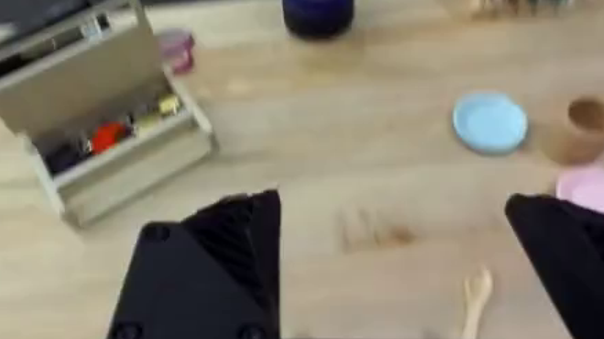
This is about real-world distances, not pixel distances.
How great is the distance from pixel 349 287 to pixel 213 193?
0.594ft

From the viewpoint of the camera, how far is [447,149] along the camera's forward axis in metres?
0.569

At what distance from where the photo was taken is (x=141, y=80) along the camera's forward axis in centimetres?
58.4

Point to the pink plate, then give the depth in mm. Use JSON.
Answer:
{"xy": [599, 193], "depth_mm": 524}

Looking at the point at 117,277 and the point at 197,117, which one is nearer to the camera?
the point at 117,277

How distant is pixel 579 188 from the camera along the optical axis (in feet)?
1.735

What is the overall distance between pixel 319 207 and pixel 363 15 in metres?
0.300

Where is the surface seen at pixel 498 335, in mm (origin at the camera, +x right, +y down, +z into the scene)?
(178, 151, 464)

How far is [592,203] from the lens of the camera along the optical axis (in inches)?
20.49

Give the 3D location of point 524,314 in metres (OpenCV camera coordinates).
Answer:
(0.205, 0.134, 0.471)

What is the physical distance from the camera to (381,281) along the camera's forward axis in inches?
19.43

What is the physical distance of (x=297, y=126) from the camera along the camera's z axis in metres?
0.596

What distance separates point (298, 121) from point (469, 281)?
0.846 feet

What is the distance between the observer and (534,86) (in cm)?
61.0

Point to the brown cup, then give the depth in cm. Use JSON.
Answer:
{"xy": [585, 126], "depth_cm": 54.5}

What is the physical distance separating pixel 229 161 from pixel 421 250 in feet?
0.759

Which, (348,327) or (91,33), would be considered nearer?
(348,327)

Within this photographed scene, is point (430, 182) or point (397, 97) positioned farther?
point (397, 97)

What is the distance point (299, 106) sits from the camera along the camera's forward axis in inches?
24.11
